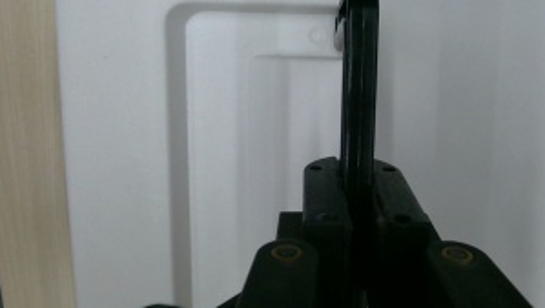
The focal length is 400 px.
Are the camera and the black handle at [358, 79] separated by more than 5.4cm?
yes
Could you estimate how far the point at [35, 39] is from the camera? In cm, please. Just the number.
30.2
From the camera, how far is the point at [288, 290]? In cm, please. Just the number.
6.3
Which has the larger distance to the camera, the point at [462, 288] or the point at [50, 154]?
point at [50, 154]
